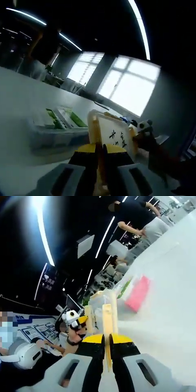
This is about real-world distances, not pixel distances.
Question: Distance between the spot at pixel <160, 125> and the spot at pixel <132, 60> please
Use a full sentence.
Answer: The distance of the spot at pixel <160, 125> from the spot at pixel <132, 60> is about 224 centimeters.

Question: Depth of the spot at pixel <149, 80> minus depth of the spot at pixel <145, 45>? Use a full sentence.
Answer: The extra depth of the spot at pixel <149, 80> over the spot at pixel <145, 45> is 61 centimeters.

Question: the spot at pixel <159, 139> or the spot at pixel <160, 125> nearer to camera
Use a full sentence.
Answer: From the camera's viewpoint, the closer of the spot at pixel <159, 139> and the spot at pixel <160, 125> is the spot at pixel <159, 139>.

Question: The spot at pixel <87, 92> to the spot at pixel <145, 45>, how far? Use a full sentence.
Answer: As the crow flies, the spot at pixel <87, 92> to the spot at pixel <145, 45> is 241 centimeters.

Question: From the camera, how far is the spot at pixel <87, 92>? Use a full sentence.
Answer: Along the camera's viewing axis, the spot at pixel <87, 92> is 307 centimeters out.

